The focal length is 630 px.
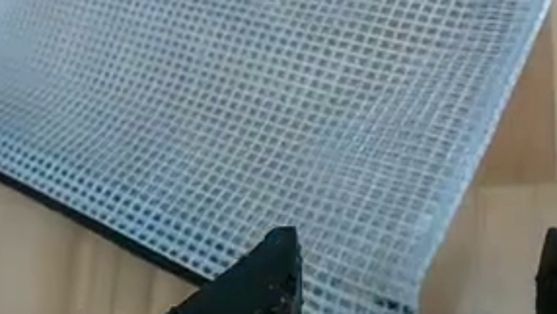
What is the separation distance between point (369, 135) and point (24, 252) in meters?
0.107

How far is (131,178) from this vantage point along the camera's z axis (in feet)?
0.588

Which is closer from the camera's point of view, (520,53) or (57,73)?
(520,53)

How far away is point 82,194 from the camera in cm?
18.6

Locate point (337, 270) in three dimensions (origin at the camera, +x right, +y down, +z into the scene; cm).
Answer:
(1.4, 2.5, 14.0)

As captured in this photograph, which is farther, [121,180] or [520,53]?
[121,180]

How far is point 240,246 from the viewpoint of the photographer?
15.5 centimetres

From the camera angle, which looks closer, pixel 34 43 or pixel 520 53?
pixel 520 53

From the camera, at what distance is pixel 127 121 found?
18.7 cm

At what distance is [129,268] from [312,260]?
5.3cm

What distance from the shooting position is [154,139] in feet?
0.589

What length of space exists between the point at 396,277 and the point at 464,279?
1.5 cm

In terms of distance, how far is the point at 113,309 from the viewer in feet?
0.552

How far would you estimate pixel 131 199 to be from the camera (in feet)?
0.580

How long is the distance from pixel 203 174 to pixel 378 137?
4.8 centimetres

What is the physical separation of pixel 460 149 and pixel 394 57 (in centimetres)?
3.0

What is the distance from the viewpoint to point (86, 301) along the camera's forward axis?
17.3 cm

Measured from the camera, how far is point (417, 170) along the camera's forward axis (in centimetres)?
13.9

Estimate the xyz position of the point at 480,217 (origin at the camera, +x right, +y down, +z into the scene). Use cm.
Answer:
(4.2, 1.3, 12.8)

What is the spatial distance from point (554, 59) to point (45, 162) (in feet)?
0.476

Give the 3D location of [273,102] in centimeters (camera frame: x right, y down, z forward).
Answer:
(-0.1, -1.4, 16.4)
